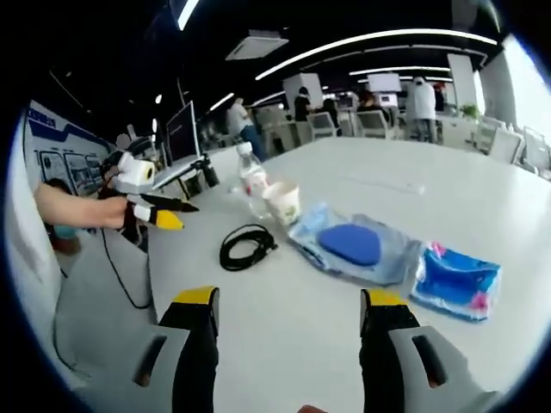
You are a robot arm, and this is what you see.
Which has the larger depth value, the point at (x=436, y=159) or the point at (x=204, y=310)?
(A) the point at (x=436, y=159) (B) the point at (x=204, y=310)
(A) the point at (x=436, y=159)
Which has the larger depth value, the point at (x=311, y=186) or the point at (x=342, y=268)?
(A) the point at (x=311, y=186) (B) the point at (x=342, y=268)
(A) the point at (x=311, y=186)
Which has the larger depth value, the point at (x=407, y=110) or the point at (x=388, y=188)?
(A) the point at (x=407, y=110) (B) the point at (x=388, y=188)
(A) the point at (x=407, y=110)
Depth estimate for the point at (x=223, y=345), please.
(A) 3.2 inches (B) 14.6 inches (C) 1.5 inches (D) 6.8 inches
(D) 6.8 inches
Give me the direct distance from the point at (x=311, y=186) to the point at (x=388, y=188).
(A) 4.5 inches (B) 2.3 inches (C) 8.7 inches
(C) 8.7 inches
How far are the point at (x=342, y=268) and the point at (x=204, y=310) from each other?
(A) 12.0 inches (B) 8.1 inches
(B) 8.1 inches
